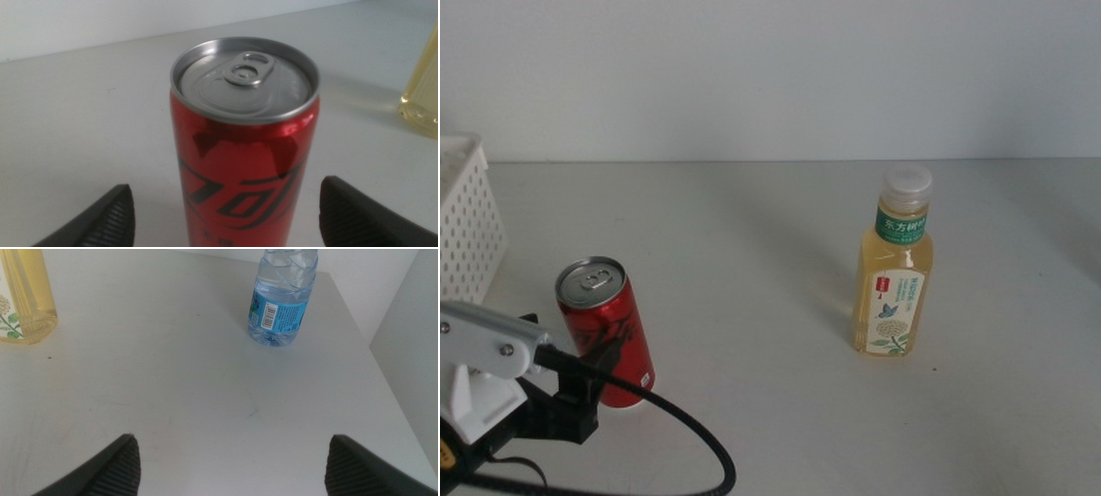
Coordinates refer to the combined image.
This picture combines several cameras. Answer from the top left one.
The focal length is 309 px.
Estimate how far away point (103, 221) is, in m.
0.091
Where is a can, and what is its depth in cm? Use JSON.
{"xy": [244, 137], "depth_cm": 9.7}
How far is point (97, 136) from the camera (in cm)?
29.2
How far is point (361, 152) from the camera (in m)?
0.284
